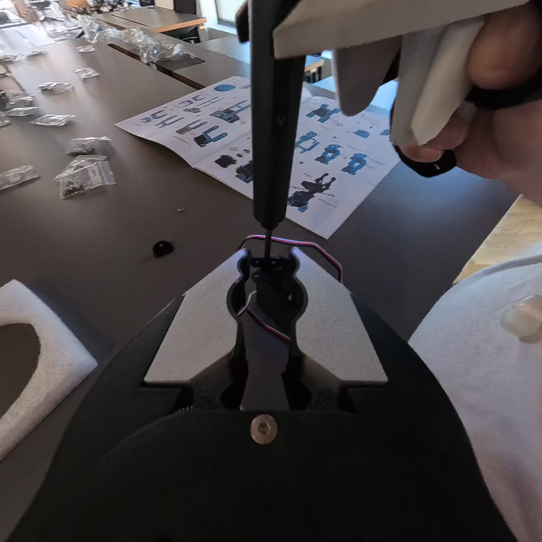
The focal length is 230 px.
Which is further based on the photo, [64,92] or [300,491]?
[64,92]

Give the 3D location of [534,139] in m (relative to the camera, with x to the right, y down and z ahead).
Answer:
(0.126, -0.062, 0.108)

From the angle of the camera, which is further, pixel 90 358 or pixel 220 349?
pixel 90 358

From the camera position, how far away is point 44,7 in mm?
4102

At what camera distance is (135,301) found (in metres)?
0.192

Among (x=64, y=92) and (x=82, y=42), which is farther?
(x=82, y=42)

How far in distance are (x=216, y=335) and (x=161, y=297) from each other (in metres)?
0.139

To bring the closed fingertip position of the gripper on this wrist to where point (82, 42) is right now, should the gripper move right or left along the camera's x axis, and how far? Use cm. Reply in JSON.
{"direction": "left", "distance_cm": 57.9}

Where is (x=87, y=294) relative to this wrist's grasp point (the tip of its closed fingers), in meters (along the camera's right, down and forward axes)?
(-0.158, 0.035, 0.044)

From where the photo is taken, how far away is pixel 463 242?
22.0cm

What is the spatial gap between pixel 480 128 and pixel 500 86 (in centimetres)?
6.2

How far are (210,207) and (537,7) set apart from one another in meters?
0.241

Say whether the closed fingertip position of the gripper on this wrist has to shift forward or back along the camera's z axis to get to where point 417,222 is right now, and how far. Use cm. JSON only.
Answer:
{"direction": "forward", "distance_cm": 8.4}

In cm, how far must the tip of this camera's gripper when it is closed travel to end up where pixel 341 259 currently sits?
8.9

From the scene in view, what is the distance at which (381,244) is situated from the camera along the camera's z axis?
0.221 m

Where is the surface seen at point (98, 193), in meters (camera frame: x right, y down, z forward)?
(-0.211, -0.095, 0.277)

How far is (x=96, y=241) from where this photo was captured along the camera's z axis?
23.2 cm

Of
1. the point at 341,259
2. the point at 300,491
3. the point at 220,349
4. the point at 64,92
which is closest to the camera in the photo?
the point at 300,491

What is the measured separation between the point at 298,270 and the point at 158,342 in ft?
0.218

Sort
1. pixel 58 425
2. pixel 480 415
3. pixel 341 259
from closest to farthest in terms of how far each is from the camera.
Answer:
pixel 480 415
pixel 58 425
pixel 341 259

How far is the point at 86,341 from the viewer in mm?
174

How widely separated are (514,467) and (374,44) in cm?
17.7

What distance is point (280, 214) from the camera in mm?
111

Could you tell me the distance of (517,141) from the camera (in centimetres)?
11.3

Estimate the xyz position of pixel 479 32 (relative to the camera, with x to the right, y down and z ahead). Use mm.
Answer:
(62, -72, 68)

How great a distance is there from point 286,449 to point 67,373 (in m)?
0.172

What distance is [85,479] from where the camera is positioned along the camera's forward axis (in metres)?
0.043
